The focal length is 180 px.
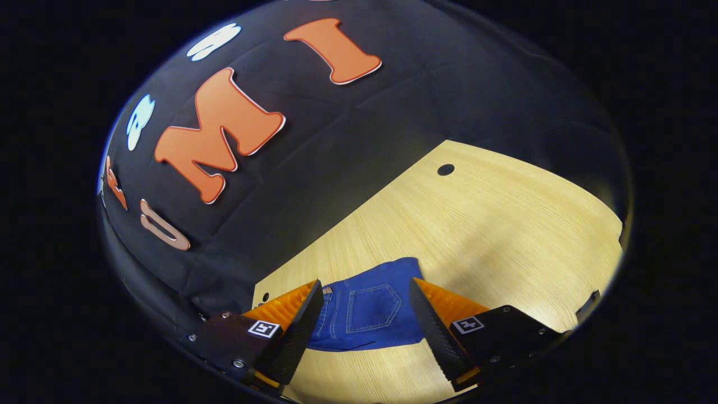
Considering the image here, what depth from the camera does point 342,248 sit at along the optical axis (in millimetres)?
534

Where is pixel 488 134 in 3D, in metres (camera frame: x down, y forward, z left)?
(-0.339, 0.553, -0.538)

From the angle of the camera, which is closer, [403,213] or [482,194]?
[482,194]

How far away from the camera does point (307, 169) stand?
0.487 m

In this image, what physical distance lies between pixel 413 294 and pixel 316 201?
479 mm

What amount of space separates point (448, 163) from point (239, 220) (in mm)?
707

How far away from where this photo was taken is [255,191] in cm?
46.6

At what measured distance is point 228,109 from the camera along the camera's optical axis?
0.292 meters

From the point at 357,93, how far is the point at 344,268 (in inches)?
21.35

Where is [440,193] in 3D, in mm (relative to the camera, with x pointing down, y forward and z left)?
(-39, 438, -210)

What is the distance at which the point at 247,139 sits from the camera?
365mm

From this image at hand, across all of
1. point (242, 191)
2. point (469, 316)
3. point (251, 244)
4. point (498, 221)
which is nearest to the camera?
point (469, 316)

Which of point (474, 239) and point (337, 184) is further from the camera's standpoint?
point (337, 184)

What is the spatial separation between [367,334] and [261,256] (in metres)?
0.559

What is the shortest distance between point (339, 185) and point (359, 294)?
0.365 meters

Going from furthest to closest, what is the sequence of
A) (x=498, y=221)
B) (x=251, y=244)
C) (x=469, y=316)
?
(x=251, y=244)
(x=498, y=221)
(x=469, y=316)

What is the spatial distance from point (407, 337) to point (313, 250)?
492mm

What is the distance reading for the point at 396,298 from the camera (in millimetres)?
272

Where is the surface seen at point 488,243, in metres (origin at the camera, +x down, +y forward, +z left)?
(0.077, 0.259, -0.233)

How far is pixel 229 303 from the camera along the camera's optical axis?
63.3 cm

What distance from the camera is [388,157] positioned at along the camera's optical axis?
54.7cm

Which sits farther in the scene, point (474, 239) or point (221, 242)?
point (221, 242)

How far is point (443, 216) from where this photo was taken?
0.381 metres
